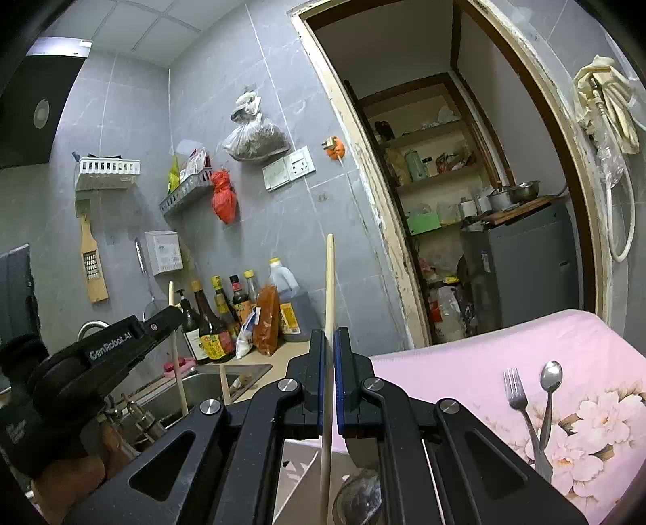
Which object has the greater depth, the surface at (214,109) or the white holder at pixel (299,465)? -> The surface at (214,109)
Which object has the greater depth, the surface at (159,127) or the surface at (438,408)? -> The surface at (159,127)
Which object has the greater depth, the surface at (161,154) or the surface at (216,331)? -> The surface at (161,154)
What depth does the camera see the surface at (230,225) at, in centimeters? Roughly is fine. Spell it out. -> Eighty-four centimetres
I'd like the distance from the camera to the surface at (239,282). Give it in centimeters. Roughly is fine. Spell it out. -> Eighty-three centimetres
